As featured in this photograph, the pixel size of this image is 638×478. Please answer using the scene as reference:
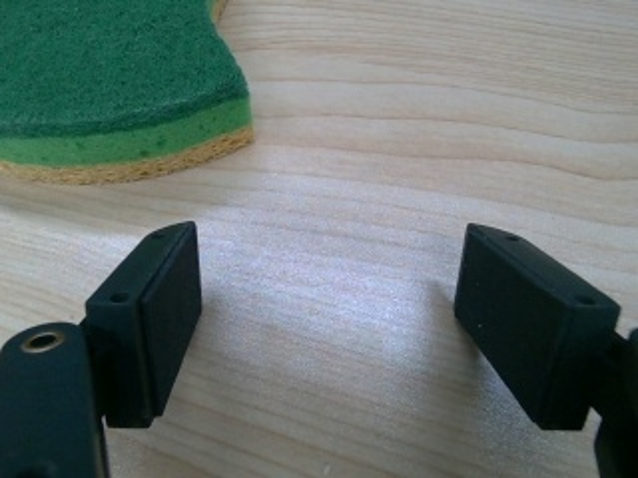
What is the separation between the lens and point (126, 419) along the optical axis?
0.07 meters

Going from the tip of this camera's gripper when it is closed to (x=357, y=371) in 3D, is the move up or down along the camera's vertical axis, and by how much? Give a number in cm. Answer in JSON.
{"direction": "down", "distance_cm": 2.3}

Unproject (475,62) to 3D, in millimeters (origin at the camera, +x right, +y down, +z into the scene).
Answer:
(55, -62, 155)

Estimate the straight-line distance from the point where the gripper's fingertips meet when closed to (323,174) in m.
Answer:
0.03

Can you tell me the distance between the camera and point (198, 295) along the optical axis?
0.342 feet

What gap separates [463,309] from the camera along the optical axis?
4.00 inches

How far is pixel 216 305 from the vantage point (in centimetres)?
10.7

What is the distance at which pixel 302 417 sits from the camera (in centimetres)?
9.7

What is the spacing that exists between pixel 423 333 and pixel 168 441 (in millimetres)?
64

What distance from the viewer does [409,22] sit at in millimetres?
163

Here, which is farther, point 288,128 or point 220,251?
point 288,128

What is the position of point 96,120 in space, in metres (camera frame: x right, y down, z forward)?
(-0.053, -0.028, 0.100)

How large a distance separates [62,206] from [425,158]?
10.7 cm

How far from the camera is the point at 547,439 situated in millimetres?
98

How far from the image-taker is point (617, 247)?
0.12 meters

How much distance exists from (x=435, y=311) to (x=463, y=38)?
10.7 cm

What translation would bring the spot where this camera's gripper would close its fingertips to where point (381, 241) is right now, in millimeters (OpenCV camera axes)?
(15, -8, 6)

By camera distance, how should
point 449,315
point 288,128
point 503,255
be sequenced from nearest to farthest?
point 503,255, point 449,315, point 288,128

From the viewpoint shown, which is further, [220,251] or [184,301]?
[220,251]

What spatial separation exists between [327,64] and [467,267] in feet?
0.30

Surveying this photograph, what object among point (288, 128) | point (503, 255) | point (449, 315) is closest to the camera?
point (503, 255)

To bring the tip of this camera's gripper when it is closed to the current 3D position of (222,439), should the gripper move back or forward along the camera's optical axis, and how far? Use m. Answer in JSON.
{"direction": "back", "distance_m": 0.019}

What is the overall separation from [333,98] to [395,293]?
0.07 metres

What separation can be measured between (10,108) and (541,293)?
120mm

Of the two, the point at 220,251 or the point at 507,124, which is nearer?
the point at 220,251

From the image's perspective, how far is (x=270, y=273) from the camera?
0.11 metres

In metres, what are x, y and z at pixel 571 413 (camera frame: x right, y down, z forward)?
(0.041, 0.028, 0.072)
